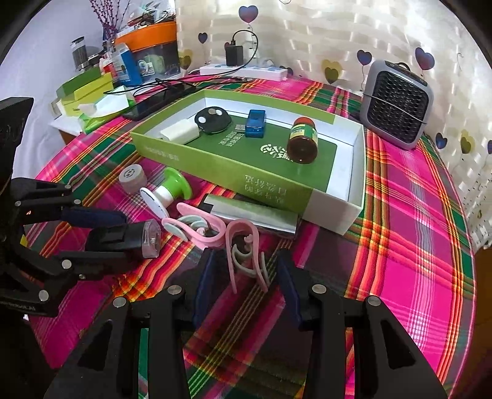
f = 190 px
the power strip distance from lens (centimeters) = 41.4
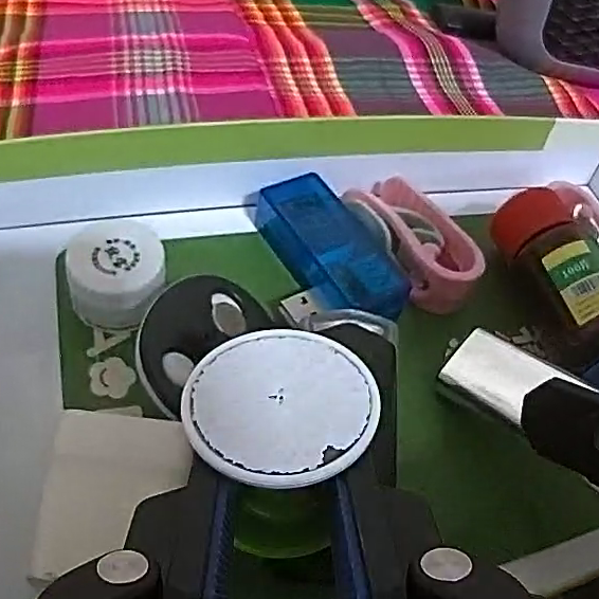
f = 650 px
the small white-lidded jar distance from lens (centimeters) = 16.7
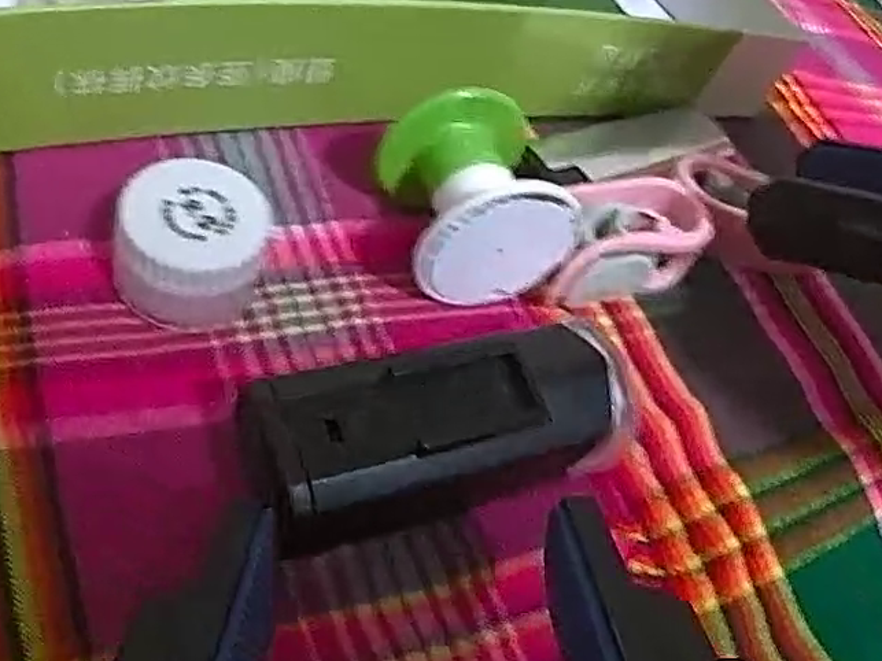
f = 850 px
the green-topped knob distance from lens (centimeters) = 16.5
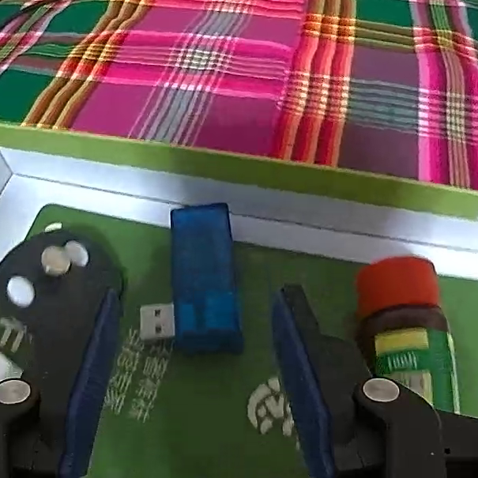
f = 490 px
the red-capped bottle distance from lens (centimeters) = 12.3
